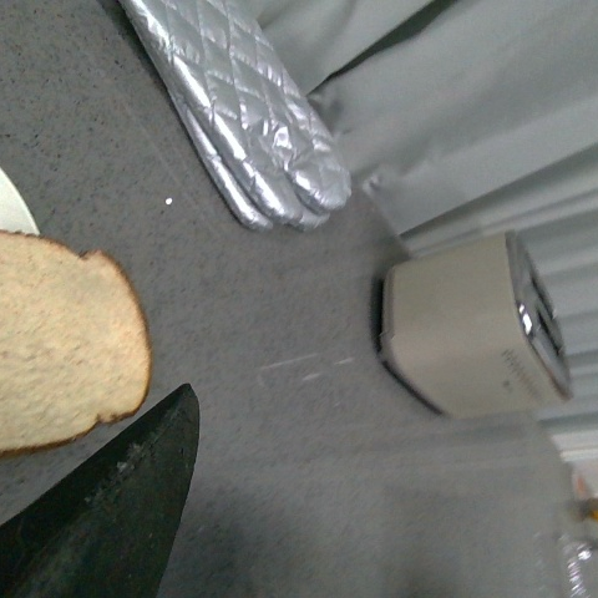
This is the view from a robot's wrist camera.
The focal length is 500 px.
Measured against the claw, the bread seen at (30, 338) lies left.
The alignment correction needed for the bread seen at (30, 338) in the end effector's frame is 6.3 inches left and 2.4 inches down.
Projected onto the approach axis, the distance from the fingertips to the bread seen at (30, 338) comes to 4.4 inches.
